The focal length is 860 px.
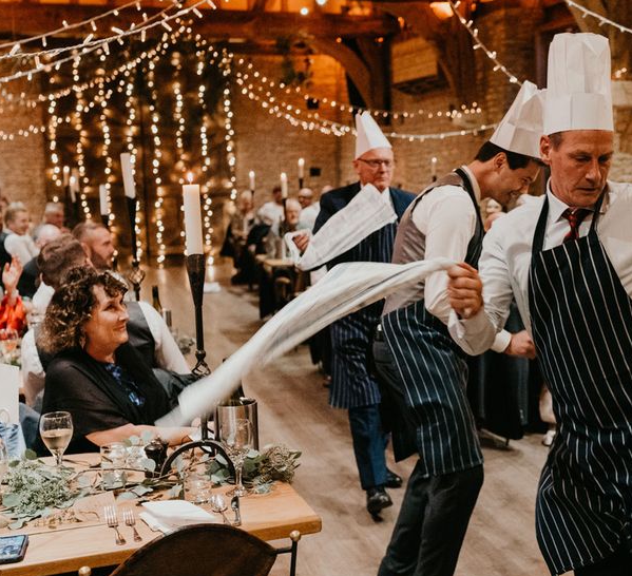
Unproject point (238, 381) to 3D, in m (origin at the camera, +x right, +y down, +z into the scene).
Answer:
(-0.14, 0.17, 1.58)

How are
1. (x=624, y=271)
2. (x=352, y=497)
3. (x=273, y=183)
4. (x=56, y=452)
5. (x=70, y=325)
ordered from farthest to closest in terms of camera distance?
(x=273, y=183), (x=352, y=497), (x=70, y=325), (x=56, y=452), (x=624, y=271)

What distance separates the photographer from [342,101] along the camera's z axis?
52.6 feet

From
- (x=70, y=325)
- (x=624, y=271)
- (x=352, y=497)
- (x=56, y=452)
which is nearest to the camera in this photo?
(x=624, y=271)

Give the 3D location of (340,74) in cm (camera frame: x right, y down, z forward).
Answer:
(46, -402, 1611)

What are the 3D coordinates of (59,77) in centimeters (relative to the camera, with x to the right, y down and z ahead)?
(-426, -350, 1423)

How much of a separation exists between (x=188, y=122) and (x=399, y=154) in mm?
3853

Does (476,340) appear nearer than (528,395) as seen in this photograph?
Yes

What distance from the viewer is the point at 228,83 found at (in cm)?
1524

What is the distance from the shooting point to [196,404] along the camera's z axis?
148cm

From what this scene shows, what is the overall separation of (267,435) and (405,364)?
2.51 meters

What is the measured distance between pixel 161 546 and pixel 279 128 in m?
14.9

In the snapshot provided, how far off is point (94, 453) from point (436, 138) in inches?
411

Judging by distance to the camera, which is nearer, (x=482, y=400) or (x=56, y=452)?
(x=56, y=452)

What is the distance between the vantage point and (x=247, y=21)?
12820mm

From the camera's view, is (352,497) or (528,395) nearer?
(352,497)

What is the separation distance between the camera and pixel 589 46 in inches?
77.8

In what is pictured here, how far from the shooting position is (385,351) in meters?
3.03

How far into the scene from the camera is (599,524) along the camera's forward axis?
6.27 feet

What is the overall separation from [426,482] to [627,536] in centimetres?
102

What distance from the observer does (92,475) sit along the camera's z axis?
2.44 m

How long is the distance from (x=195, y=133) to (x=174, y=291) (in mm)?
4715

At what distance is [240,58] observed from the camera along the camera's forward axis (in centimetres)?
1559
